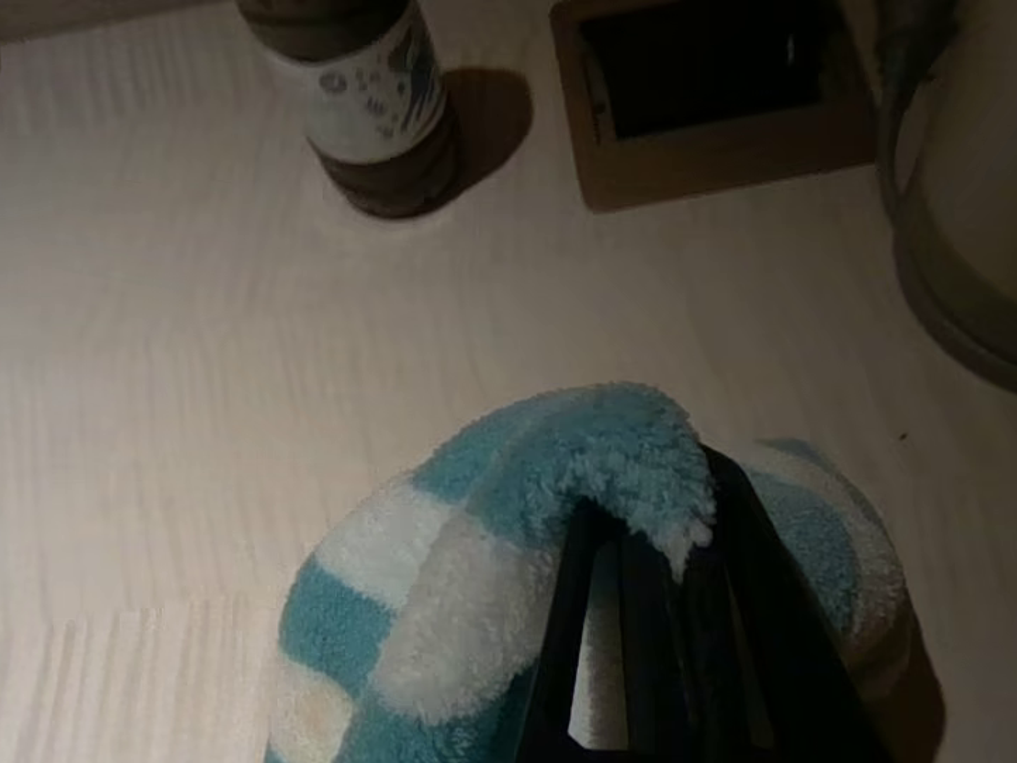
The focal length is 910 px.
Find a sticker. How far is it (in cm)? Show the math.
Location: (371, 93)
Endpoints: (304, 115), (437, 68)
Apparent size = sqrt((437 - 304)^2 + (115 - 68)^2) = 141 px
Physical size ≈ 5.6 cm
Distance = focal length * physical size / apparent size = 910 * 5.6 / 141 = 36.1 cm
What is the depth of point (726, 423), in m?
0.362
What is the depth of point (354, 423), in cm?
38.0
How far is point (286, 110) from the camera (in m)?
0.446
